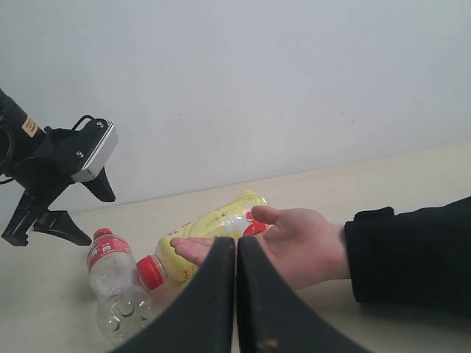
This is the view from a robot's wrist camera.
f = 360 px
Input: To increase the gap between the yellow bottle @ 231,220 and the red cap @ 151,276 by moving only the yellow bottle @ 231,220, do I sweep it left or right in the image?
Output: right
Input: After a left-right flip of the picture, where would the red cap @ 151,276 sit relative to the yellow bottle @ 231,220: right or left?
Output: right
